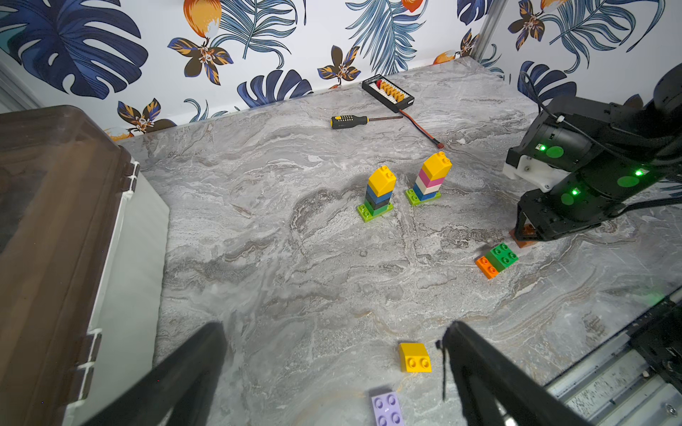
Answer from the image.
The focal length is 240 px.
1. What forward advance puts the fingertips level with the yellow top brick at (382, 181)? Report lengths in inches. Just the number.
11.8
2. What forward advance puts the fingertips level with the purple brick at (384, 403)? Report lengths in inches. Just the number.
3.6
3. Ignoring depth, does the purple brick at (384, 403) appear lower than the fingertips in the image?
yes
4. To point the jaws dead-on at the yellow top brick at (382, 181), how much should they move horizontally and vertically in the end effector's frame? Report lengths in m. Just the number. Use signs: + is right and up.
[+0.076, -0.059]
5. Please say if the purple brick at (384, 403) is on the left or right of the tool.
right
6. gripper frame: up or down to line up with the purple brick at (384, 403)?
down
